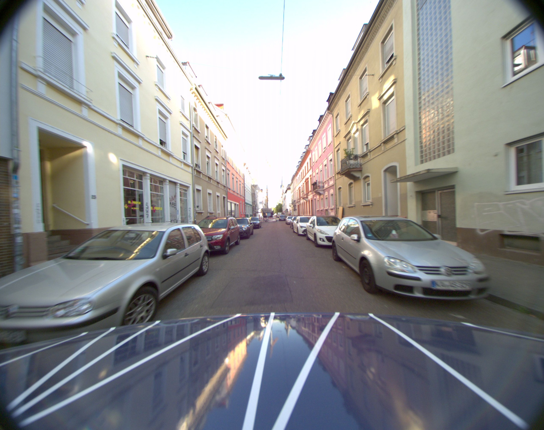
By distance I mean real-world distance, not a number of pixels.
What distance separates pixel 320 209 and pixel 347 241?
2015 centimetres

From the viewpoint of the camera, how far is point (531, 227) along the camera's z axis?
14.6 feet

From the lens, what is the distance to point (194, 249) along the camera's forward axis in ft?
15.4

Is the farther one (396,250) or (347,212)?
(347,212)

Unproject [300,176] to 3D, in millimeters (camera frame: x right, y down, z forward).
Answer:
(6273, -9255, 43131)

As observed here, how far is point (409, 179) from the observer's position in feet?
23.0

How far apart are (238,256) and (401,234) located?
19.3 feet

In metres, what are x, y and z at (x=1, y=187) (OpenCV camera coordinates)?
(-5.92, -0.65, 4.16)

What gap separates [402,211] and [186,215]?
13.1m

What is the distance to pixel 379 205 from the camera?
35.8 ft

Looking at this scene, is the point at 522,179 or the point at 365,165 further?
the point at 365,165

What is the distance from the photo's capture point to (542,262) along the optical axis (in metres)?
4.30

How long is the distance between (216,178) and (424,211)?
1770 centimetres

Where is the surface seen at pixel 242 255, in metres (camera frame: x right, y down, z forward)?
(-1.31, 1.65, 8.25)

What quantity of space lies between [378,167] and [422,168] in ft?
10.7

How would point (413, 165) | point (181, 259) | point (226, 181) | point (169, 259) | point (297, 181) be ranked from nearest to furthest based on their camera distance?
point (169, 259) → point (181, 259) → point (413, 165) → point (226, 181) → point (297, 181)

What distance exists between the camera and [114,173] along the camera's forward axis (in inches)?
283

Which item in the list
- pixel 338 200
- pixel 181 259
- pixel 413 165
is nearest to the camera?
pixel 181 259

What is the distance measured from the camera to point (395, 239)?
161 inches

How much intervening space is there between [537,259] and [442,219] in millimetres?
2741

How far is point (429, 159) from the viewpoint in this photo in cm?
747

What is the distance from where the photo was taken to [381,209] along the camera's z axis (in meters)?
10.8

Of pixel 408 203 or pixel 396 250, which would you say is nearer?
pixel 396 250
